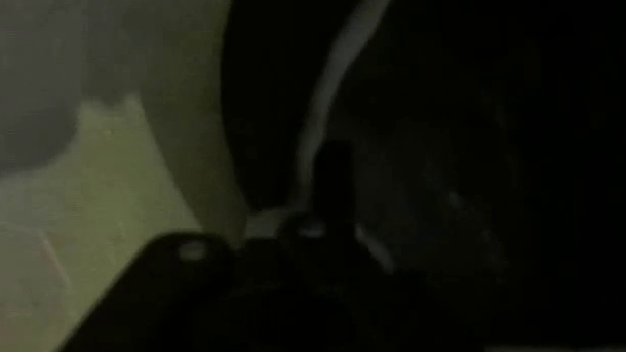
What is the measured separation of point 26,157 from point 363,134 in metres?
0.082

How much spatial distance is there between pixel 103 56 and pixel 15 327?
6.1 centimetres

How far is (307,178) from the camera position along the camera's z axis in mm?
183

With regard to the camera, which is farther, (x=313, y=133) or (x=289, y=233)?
(x=313, y=133)

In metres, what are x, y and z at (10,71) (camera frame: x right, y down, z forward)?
(-0.062, -0.022, 0.158)

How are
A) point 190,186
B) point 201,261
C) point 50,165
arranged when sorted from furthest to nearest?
1. point 190,186
2. point 50,165
3. point 201,261

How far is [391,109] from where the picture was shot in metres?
0.200

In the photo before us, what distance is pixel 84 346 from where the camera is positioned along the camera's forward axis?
9.7cm

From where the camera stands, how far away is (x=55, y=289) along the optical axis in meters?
0.172

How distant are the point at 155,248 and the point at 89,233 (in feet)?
0.208

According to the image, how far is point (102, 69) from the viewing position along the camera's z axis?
6.75 inches

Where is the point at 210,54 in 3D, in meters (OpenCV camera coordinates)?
(-0.026, -0.031, 0.190)

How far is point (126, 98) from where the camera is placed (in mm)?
176

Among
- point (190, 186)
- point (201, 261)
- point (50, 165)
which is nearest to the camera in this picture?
point (201, 261)

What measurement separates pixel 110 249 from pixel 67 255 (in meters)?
0.010

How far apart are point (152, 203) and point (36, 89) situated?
3.9 cm

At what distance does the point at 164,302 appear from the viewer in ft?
0.344

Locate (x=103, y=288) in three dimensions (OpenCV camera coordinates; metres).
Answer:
(-0.049, 0.026, 0.180)

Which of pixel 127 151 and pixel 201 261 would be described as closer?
pixel 201 261

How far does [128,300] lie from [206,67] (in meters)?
0.095

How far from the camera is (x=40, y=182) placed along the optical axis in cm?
16.6

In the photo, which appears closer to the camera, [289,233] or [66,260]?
[289,233]

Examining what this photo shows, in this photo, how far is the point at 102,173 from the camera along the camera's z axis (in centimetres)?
17.5
